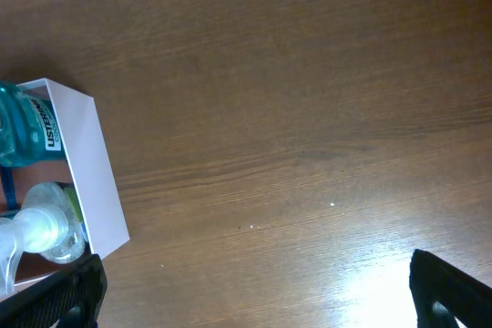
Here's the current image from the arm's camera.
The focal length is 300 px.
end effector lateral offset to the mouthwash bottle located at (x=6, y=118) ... 20.1 cm to the left
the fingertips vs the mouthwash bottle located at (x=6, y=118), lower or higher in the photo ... lower
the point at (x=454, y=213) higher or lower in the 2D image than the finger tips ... higher
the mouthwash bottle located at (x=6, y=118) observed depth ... 24.5 cm
